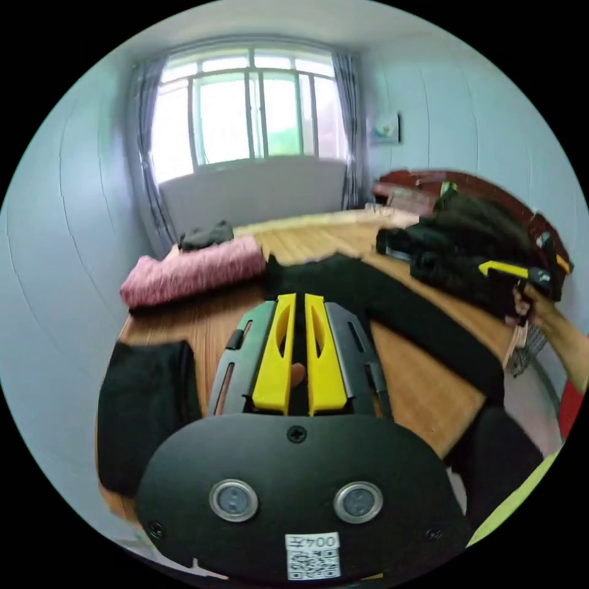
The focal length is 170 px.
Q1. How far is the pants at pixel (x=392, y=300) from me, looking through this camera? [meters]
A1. 0.497

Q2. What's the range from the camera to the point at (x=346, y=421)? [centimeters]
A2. 4.9

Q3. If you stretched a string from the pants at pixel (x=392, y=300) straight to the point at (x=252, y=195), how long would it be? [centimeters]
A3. 201.4

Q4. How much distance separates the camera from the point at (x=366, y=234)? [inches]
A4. 42.5

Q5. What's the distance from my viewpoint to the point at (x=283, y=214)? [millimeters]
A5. 2076

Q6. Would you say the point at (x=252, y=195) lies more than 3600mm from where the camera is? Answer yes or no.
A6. No

